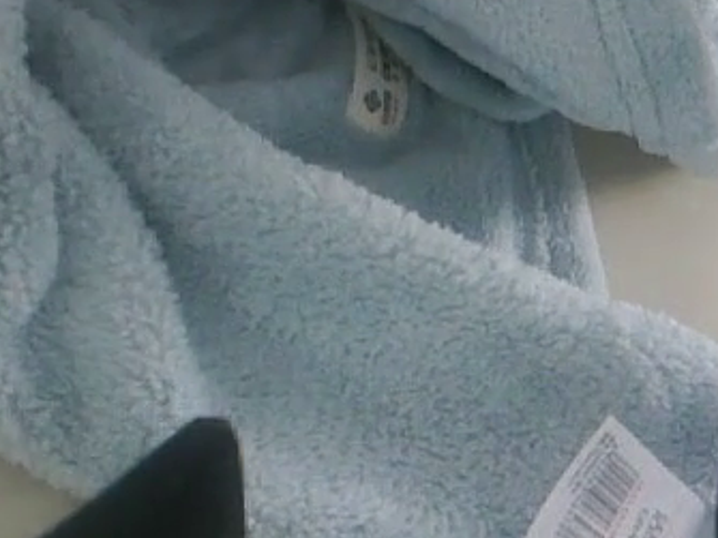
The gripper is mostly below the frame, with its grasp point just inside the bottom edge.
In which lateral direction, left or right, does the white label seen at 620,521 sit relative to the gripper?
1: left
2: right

2: right

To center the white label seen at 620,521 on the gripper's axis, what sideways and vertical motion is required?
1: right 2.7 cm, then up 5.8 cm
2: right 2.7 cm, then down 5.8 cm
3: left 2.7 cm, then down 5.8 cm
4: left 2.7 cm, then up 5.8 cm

2: right 2.7 cm, then down 5.8 cm

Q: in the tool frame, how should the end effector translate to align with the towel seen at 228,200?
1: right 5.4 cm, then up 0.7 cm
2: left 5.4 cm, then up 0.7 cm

2: left 5.4 cm, then up 0.7 cm

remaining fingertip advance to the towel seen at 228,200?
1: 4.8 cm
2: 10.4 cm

2: 10.4 cm

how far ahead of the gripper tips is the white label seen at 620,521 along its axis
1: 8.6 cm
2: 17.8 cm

1: 8.6 cm

